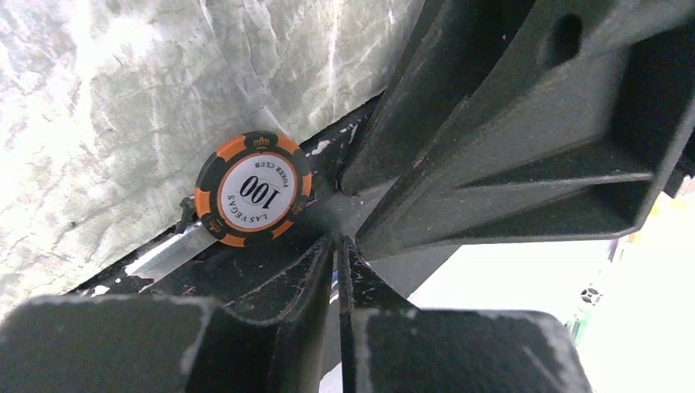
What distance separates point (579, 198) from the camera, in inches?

approx. 4.1 inches

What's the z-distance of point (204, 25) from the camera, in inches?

approx. 3.6 inches

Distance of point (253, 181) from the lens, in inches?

approx. 4.4 inches

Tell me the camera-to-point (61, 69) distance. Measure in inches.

approx. 3.0 inches

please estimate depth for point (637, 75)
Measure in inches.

approx. 3.0 inches

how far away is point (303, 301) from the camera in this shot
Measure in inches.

approx. 3.1 inches

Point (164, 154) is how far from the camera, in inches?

approx. 3.8 inches

